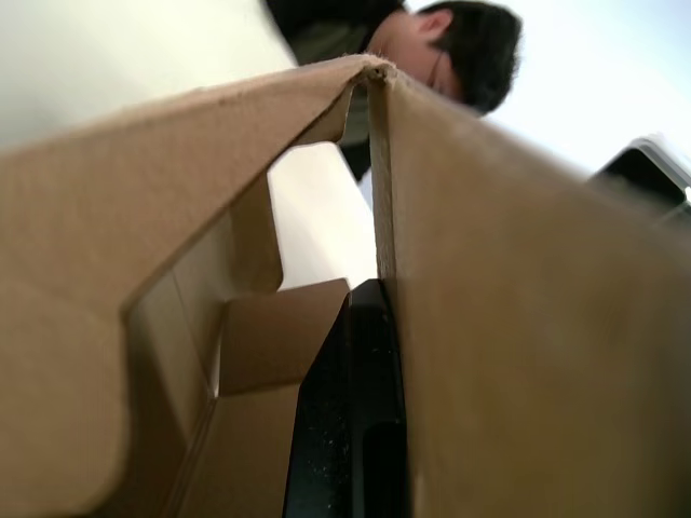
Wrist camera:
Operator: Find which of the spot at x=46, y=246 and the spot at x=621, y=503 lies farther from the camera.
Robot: The spot at x=46, y=246.
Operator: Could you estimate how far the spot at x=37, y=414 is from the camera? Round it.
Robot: Roughly 8 cm.
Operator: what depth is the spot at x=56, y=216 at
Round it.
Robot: Roughly 6 cm.
